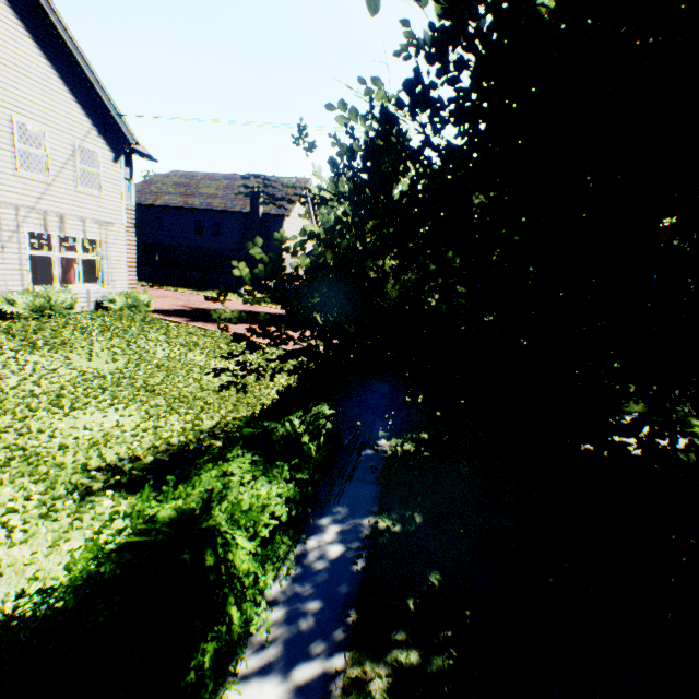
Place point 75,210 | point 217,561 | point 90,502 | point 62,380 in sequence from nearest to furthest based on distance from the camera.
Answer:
1. point 217,561
2. point 90,502
3. point 62,380
4. point 75,210

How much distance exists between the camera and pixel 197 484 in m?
3.63

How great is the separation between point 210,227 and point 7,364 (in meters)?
27.8

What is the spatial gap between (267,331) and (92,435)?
6.14 m

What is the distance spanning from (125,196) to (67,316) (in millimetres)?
6348

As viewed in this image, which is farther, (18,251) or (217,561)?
(18,251)

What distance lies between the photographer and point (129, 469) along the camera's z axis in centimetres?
592

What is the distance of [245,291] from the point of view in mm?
32094

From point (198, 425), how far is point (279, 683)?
5.33 metres

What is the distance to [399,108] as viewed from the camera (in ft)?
4.37

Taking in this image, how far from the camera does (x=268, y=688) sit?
3.30m

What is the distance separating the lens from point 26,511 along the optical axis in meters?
4.70

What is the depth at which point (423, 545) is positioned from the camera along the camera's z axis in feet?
17.3

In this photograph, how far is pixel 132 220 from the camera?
15.9 metres

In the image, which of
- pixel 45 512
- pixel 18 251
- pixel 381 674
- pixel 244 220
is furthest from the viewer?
pixel 244 220

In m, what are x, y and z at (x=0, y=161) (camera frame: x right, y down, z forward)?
(-10.34, -5.58, 10.36)

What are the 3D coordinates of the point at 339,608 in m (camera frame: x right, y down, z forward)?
(-0.12, 3.08, 4.15)

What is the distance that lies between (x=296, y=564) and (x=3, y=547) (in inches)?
138

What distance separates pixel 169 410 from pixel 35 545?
3784 millimetres

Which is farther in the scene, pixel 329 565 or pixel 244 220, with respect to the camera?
pixel 244 220

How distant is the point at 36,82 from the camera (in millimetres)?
10992

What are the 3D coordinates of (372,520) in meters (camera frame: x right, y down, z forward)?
(0.38, 2.79, 5.71)

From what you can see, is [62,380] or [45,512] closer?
[45,512]
